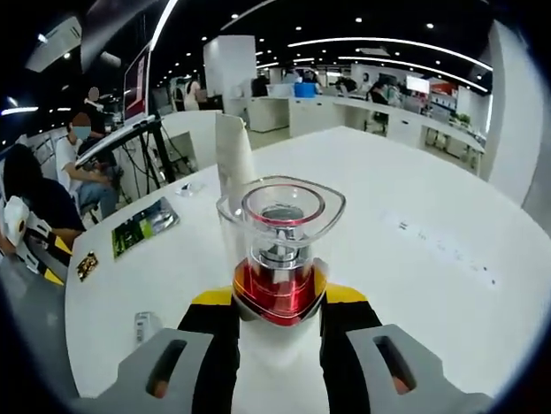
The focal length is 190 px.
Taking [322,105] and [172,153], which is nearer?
[172,153]

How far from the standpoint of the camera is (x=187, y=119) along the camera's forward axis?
162.3 centimetres

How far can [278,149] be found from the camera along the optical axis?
1.927ft

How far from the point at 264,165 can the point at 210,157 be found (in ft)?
5.52

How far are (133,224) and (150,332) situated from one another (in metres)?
0.26

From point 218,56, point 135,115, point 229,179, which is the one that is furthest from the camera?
point 218,56

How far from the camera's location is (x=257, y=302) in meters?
0.08

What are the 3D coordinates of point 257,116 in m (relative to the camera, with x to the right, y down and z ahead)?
(-0.354, -1.785, 3.374)

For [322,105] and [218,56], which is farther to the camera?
[218,56]

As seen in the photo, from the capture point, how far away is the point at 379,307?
171mm

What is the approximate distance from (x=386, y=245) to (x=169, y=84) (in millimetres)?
5524

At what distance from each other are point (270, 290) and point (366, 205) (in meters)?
0.31

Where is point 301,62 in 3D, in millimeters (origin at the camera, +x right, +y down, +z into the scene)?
(789, -4575, 4582)

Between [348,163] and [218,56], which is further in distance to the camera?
[218,56]

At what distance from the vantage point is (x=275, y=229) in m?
0.07

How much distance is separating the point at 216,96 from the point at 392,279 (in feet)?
15.89

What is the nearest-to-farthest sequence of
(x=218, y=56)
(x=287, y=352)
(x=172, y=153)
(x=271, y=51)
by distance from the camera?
(x=287, y=352), (x=172, y=153), (x=218, y=56), (x=271, y=51)

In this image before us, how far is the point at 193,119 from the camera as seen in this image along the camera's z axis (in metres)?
1.64

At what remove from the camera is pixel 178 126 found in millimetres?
1589

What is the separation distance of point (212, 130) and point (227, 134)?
1983 mm

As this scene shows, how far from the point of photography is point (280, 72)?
4.62 metres

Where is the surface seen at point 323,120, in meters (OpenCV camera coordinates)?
(0.674, -1.224, 2.397)

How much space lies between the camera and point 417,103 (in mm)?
2813
